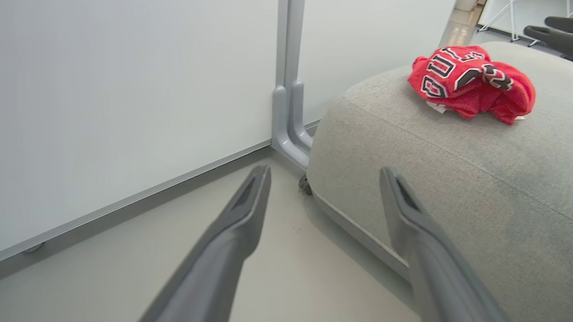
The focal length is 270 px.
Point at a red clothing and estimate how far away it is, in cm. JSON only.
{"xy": [465, 82], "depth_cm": 39.3}
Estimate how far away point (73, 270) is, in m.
0.52
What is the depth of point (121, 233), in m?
0.60
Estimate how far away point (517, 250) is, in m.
0.36
